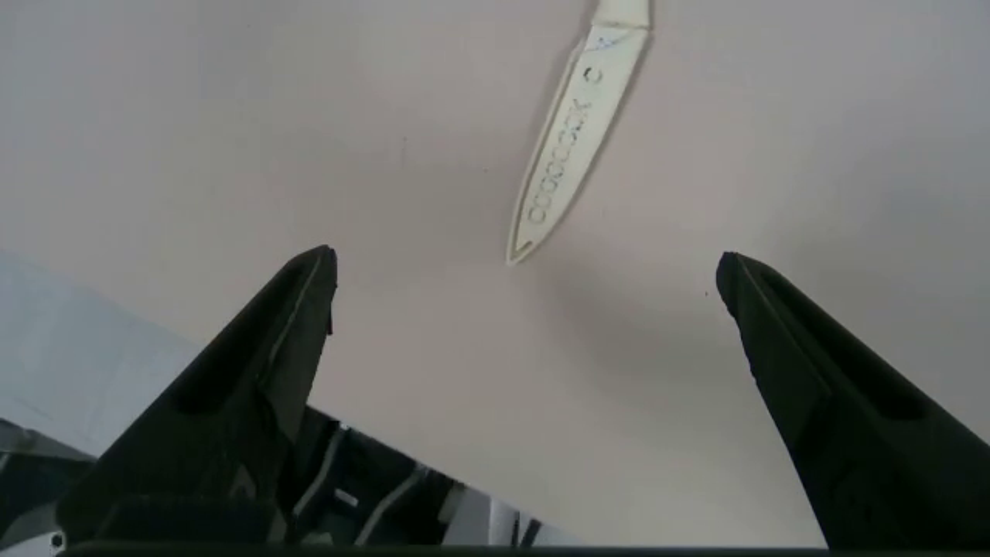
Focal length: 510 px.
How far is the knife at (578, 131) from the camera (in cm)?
21.4
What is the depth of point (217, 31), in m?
0.237
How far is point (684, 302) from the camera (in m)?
0.210
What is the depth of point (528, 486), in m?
0.227
